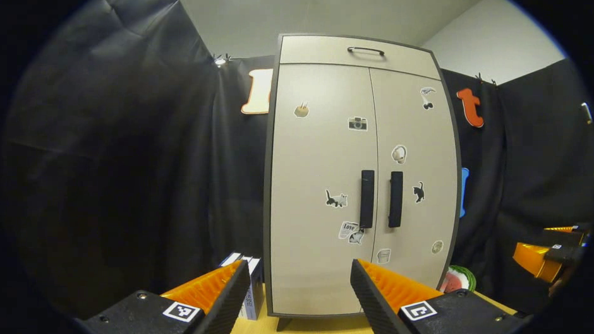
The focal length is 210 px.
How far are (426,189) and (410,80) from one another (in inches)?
13.70

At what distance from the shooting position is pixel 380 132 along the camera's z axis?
1.484 ft

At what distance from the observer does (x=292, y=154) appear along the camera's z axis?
0.452m

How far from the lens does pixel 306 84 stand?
47.3 centimetres

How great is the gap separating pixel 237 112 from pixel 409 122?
2.581 ft

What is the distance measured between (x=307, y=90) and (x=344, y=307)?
67.0 cm

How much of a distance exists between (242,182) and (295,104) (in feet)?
1.896

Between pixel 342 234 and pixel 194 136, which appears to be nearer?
pixel 342 234

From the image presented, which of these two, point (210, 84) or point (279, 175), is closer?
point (279, 175)

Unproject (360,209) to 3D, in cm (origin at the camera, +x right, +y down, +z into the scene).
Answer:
(13.6, 10.2, 40.7)

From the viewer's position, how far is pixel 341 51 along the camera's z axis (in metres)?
0.485

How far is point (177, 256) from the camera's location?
0.634 m

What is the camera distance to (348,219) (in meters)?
0.437

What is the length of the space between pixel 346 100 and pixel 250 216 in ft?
2.358

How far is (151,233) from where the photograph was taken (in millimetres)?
506

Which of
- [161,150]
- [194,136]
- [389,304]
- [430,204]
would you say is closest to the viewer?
[389,304]

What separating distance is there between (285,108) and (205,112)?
0.610 meters

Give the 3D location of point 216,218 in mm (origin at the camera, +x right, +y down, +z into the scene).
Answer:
(-389, 280, 890)

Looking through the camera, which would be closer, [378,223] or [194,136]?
[378,223]

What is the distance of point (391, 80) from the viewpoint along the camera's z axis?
46.8cm

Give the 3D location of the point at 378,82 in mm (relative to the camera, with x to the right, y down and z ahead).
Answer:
(216, -260, 468)

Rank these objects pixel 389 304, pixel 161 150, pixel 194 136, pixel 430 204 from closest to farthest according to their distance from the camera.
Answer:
pixel 389 304 < pixel 430 204 < pixel 161 150 < pixel 194 136

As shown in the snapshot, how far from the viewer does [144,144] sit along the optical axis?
0.479 meters
